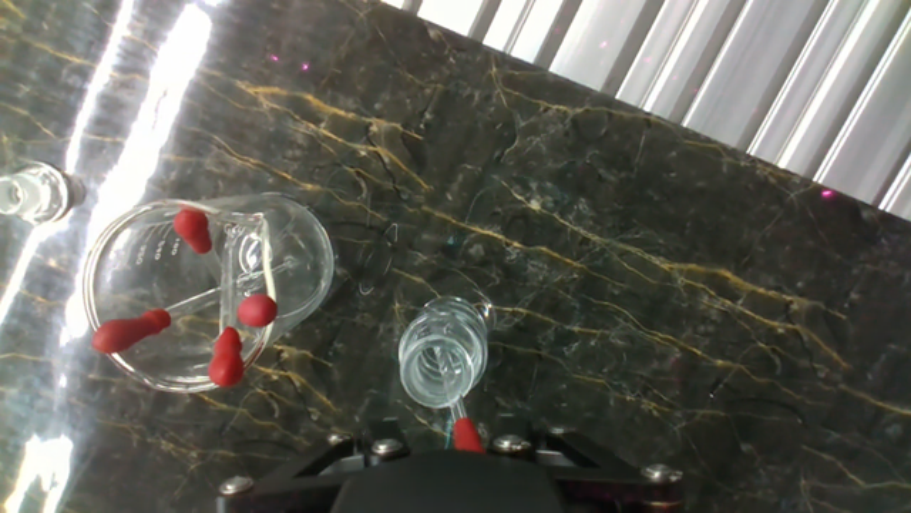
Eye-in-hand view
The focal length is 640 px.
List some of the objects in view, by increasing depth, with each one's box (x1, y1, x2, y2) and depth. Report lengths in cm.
clear glass beaker: [83, 194, 335, 392], 28.3 cm
small clear glass bottle: [399, 296, 488, 409], 31.2 cm
small clear glass bottle: [0, 162, 83, 224], 38.3 cm

